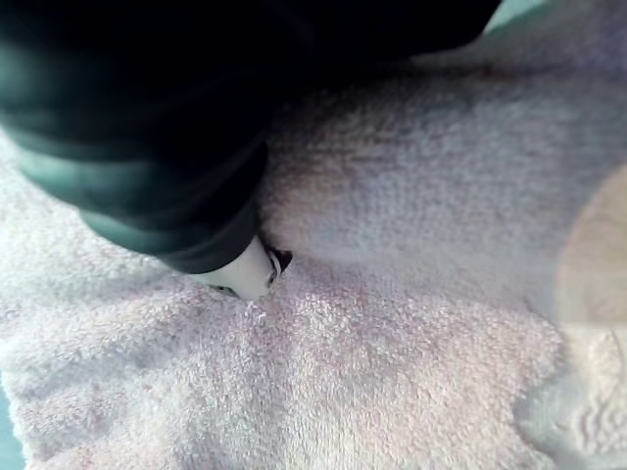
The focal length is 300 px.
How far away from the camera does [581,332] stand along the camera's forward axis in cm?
13.6

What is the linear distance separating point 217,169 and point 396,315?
8.6 cm

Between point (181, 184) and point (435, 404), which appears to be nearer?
point (181, 184)

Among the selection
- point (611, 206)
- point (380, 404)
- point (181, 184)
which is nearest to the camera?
point (181, 184)

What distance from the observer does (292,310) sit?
0.370ft

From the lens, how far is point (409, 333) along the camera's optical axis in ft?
0.369

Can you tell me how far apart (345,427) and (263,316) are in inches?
1.98

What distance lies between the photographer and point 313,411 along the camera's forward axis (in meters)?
0.109

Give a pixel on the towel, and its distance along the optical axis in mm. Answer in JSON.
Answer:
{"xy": [411, 344], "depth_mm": 111}

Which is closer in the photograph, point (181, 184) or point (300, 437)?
point (181, 184)

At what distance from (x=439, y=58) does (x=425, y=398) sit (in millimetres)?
129

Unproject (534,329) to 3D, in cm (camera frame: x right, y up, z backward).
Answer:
(9.9, -3.6, -12.8)

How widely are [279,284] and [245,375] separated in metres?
0.035

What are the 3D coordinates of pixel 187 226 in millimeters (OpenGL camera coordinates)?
(-27, 4, -68)

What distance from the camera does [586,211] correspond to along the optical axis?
0.132 meters

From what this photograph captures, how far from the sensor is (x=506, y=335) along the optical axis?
12.3 centimetres

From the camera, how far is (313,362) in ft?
0.359

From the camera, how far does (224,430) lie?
0.364 feet
